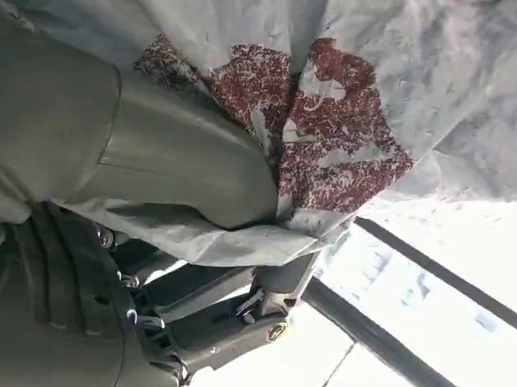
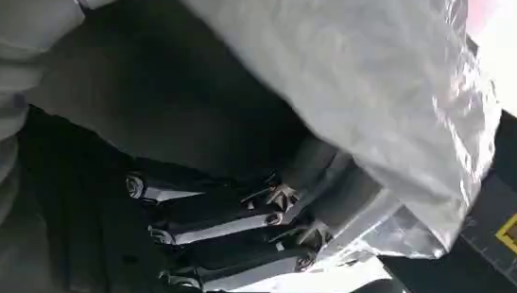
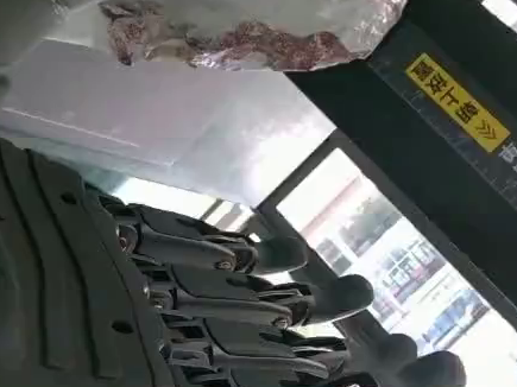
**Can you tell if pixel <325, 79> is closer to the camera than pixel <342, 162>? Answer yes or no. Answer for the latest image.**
Yes

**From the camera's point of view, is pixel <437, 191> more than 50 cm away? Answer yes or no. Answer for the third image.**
No

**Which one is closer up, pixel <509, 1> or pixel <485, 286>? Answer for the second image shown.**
pixel <485, 286>

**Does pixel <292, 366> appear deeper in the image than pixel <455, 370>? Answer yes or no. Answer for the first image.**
Yes

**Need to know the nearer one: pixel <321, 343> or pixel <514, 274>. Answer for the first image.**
pixel <514, 274>

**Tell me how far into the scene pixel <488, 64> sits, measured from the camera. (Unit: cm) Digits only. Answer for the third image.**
37

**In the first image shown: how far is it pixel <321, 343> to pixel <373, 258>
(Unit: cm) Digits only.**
74

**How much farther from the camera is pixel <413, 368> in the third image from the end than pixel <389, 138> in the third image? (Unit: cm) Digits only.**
200

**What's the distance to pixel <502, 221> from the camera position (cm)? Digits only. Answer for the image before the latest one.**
26

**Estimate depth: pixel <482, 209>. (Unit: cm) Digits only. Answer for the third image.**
37

